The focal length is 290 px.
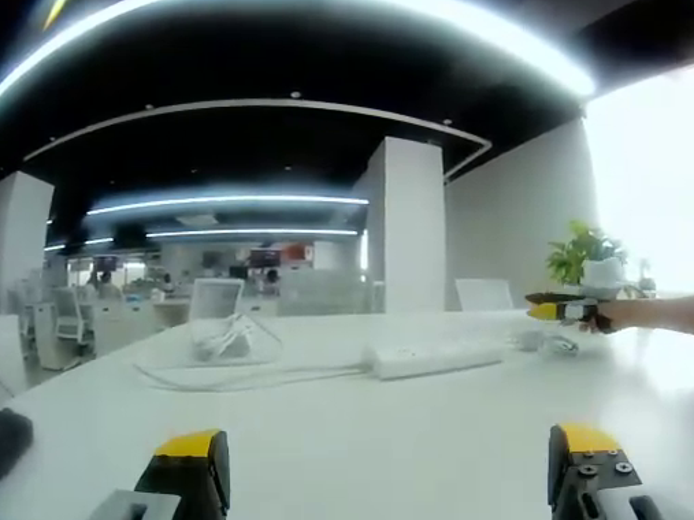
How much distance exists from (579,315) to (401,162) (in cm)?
316.3

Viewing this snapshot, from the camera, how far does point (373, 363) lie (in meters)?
0.351

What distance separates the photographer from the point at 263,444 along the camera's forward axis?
180 mm

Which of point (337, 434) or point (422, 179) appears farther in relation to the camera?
point (422, 179)

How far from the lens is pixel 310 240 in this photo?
4882 millimetres

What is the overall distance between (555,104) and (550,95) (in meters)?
0.155

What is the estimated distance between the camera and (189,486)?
0.061 meters

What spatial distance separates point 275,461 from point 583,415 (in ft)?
0.895

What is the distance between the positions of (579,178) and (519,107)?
38.87 inches

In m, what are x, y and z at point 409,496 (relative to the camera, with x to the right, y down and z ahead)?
(0.032, 0.134, 0.122)

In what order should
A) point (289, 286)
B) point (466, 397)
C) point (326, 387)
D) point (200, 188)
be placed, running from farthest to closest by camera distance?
point (200, 188)
point (289, 286)
point (326, 387)
point (466, 397)

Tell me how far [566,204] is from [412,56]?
6.256ft

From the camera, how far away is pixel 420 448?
175mm

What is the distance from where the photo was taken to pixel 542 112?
2206 mm

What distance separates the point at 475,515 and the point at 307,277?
1266 mm

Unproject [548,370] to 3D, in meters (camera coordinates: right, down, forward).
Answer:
(0.280, 0.148, 0.312)

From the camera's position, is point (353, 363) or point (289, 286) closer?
point (353, 363)

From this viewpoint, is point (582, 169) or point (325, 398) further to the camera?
point (582, 169)

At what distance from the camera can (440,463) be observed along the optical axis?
0.153m

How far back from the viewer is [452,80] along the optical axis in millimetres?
2261

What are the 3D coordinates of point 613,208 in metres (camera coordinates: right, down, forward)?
(2.030, -0.499, 1.516)

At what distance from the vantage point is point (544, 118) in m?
2.191

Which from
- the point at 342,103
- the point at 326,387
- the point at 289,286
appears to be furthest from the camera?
the point at 342,103
